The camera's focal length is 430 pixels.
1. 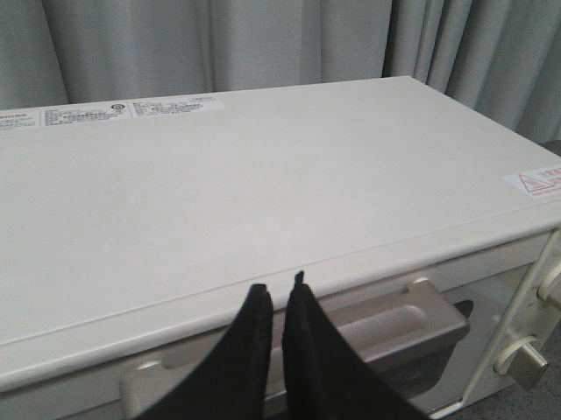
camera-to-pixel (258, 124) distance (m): 0.279
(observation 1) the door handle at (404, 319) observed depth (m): 0.173
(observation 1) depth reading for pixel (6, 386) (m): 0.128
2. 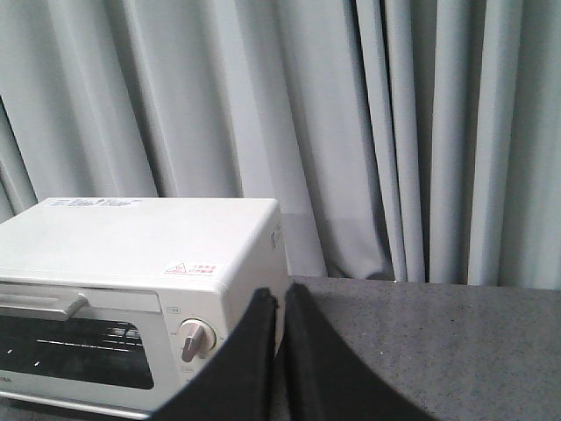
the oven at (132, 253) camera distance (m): 0.449
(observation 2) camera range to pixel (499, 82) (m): 0.566
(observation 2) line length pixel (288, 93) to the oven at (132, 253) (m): 0.356
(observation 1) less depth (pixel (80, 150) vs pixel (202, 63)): pixel (80, 150)
